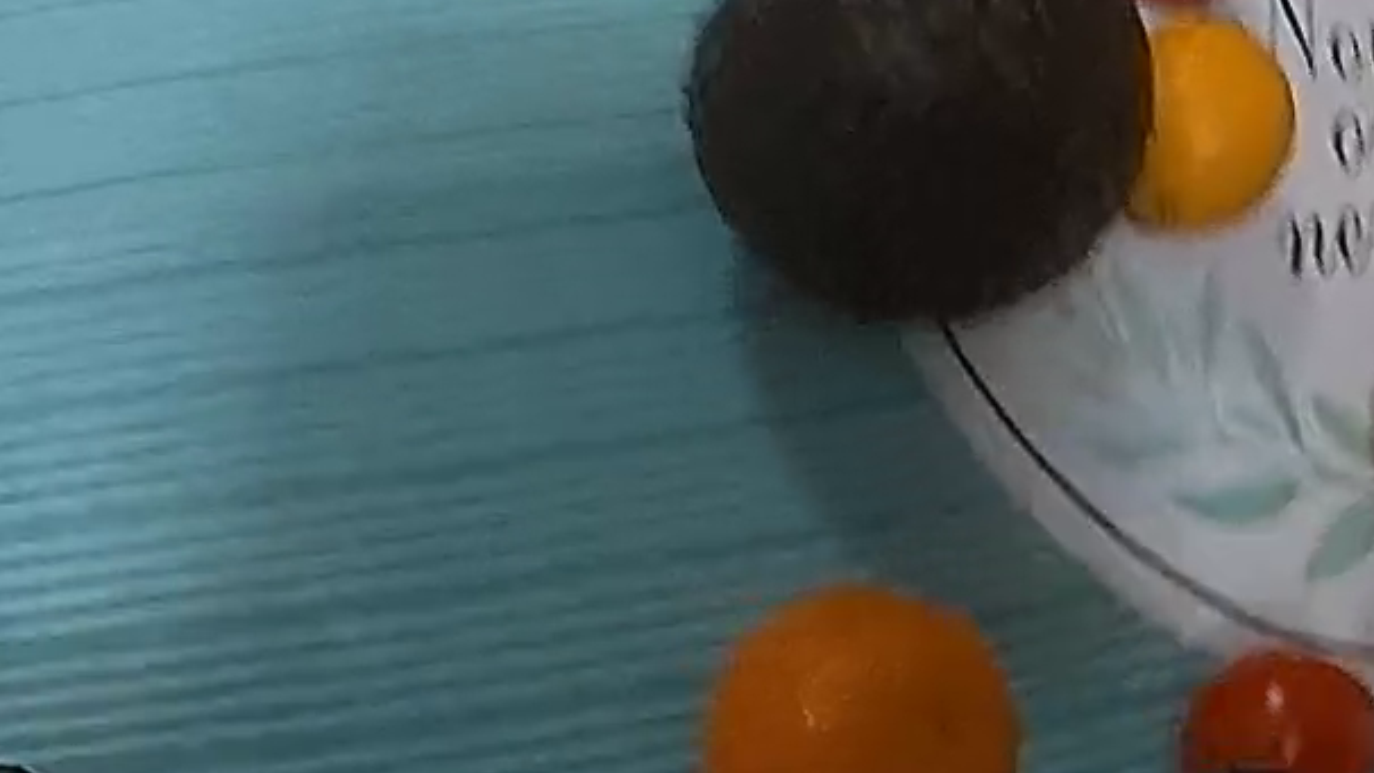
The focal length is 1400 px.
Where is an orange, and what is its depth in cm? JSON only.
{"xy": [862, 726], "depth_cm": 14.8}
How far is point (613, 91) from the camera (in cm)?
20.8
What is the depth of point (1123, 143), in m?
0.165
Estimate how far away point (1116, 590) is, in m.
0.193
